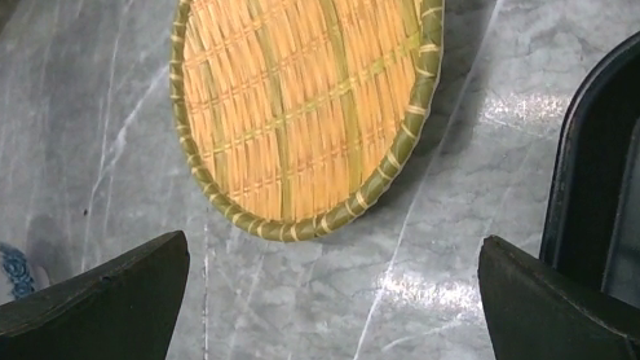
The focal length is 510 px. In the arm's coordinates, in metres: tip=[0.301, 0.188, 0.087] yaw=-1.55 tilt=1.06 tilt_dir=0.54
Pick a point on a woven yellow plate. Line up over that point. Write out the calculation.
Woven yellow plate: pixel (309, 21)
Going straight down, the gripper lands at: (460, 227)
Offset right in the image ≈ -0.073 m
Offset up in the image ≈ 0.094 m
Image right, in the arm's axes = (cos(yaw), sin(yaw)) = (cos(-1.55), sin(-1.55)) = (0.021, -1.000)
Image up, in the arm's axes = (-sin(yaw), cos(yaw)) = (1.000, 0.021)
Move = offset right × image right + offset up × image up = -0.073 × (0.021, -1.000) + 0.094 × (1.000, 0.021) = (0.092, 0.075) m
New position = tip + move = (0.301, 0.188) + (0.092, 0.075) = (0.393, 0.263) m
Distance to move = √(0.092² + 0.075²) = 0.119 m
Lined up already (within 0.02 m)? 0.119 ≥ 0.02, so no
